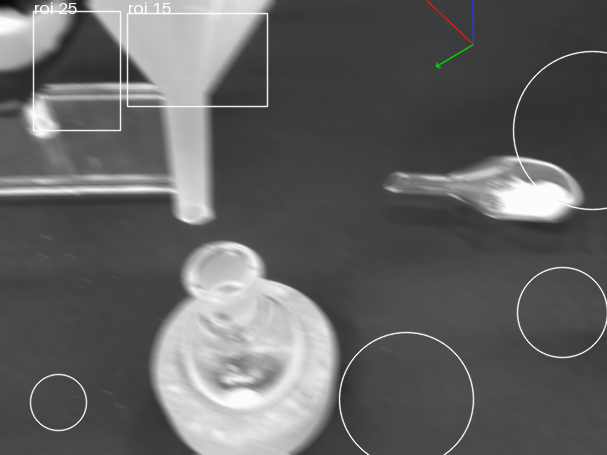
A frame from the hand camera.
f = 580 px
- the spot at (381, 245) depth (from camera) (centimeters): 33
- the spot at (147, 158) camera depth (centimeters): 37
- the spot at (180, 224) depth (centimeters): 34
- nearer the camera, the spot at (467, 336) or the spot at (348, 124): spot at (467, 336)
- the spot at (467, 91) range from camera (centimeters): 42
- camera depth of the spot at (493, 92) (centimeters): 42
